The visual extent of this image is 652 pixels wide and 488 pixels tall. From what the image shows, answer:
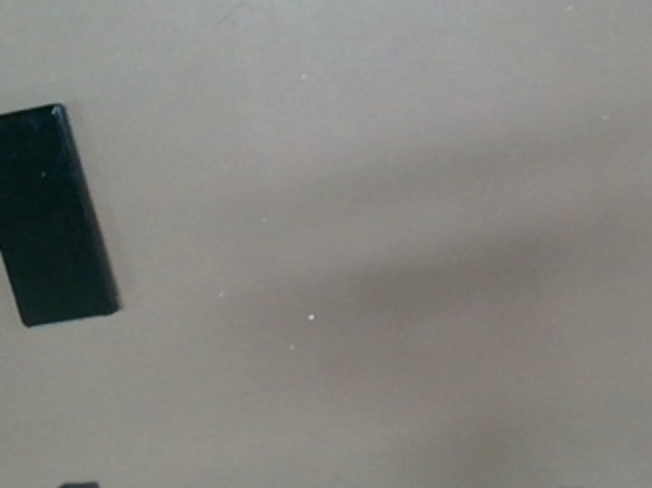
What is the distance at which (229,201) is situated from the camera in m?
0.57

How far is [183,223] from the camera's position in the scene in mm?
576

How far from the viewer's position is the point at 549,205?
55.1 cm

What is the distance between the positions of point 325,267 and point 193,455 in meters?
0.19

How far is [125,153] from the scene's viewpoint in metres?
0.56

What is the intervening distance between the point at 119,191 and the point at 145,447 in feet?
0.68

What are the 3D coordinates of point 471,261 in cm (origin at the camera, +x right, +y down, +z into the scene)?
(10.8, 1.2, 56.7)

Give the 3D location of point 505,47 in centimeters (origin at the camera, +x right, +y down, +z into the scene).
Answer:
(12.4, -13.6, 52.4)

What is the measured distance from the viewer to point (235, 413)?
2.017ft

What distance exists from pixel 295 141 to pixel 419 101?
3.63 inches

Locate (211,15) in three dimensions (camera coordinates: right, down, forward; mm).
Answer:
(-78, -157, 533)

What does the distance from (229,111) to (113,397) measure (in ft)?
0.80

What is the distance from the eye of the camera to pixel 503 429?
0.60 metres

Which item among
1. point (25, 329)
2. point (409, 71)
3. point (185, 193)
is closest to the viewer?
point (409, 71)

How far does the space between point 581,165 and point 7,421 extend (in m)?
0.48

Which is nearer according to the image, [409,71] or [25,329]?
[409,71]

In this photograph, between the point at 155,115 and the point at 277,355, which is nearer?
the point at 155,115

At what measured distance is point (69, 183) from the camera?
56.7cm

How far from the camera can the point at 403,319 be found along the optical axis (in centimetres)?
58.4

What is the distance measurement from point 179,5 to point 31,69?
0.12 meters

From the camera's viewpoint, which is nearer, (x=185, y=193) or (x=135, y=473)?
(x=185, y=193)

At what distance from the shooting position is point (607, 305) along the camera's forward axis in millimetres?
569

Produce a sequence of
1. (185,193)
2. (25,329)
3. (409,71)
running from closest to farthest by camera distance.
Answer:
(409,71) < (185,193) < (25,329)
